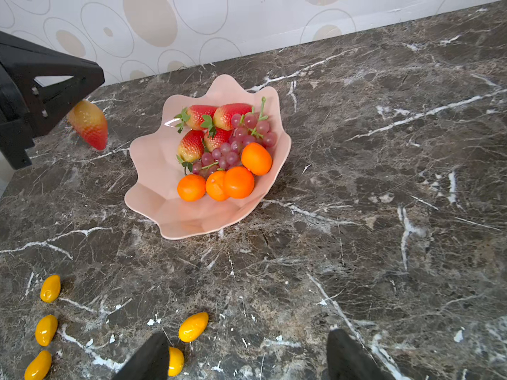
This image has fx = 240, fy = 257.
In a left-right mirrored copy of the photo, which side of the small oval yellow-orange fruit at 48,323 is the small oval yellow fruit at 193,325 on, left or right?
left
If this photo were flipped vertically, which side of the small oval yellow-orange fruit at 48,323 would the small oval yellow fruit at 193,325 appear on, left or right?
right
